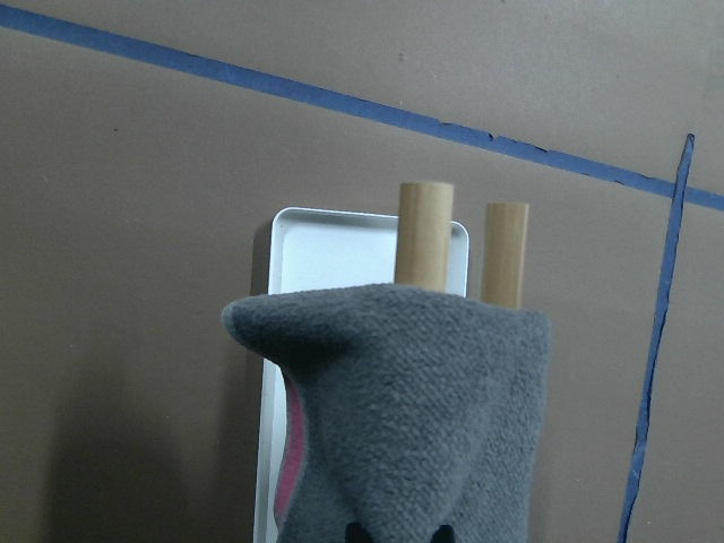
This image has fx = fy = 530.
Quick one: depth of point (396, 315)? Approximately 5.1 inches
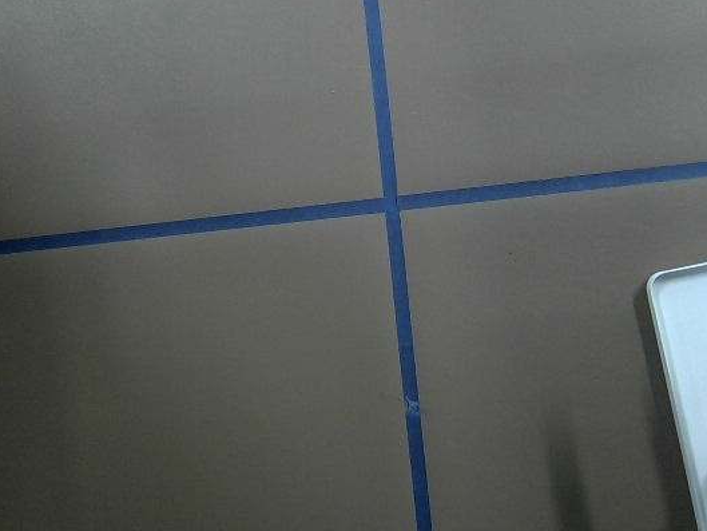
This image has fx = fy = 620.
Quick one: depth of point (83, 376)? Approximately 17.3 inches
